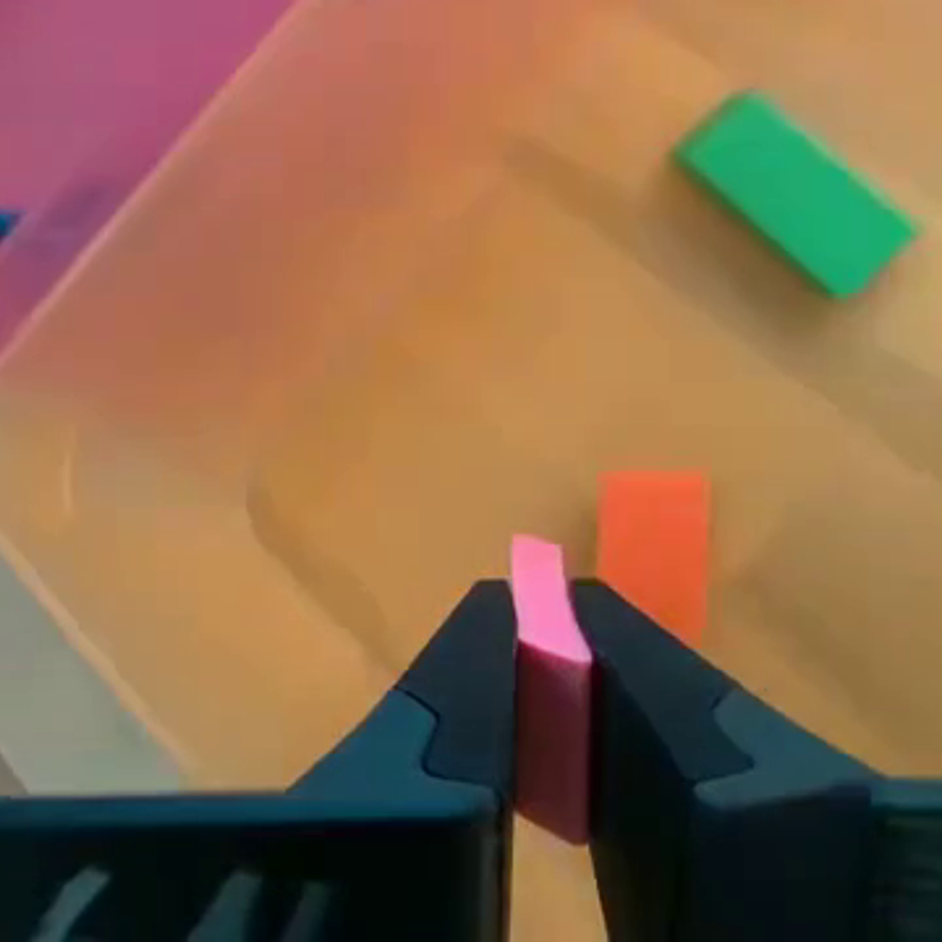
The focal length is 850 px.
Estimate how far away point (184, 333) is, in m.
0.16
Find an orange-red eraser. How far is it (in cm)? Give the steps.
Pixel: (658, 540)
Edge pixels: (594, 554), (707, 557)
Apparent size = sqrt((707 - 594)^2 + (557 - 554)^2) = 113 px
Actual size ≈ 2.1 cm
Depth = focal length * actual size / apparent size = 850 * 2.1 / 113 = 15.8 cm
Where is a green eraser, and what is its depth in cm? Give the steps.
Pixel: (796, 189)
Edge pixels: (707, 117), (881, 268)
Apparent size = sqrt((881 - 707)^2 + (268 - 117)^2) = 230 px
Actual size ≈ 4.7 cm
Depth = focal length * actual size / apparent size = 850 * 4.7 / 230 = 17.4 cm
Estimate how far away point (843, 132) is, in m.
0.17
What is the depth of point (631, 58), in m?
0.19
